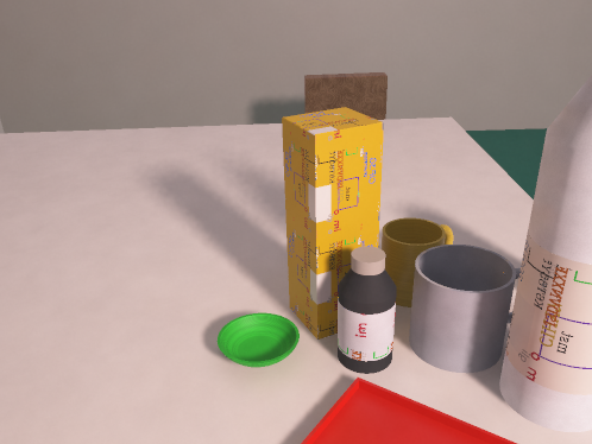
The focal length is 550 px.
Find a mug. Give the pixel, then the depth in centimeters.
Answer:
[459, 316], 48.7 centimeters

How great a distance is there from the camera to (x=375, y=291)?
1.584ft

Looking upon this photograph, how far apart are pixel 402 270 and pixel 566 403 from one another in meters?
0.209

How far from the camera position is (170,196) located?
920 mm

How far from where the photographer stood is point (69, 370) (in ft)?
1.738

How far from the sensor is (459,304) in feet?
1.582

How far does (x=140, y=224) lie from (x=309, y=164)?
0.416 m

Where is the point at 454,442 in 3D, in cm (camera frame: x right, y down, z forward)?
(12.6, 17.5, 43.6)

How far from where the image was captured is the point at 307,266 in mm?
545

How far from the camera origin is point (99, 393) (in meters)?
0.500

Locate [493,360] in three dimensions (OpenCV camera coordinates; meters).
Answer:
(0.185, 0.130, 0.518)

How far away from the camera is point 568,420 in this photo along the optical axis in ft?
1.447

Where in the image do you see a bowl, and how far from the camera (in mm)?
(258,340), 559 mm

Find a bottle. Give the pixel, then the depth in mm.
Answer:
(366,312), 486 mm

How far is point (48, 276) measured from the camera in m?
0.695
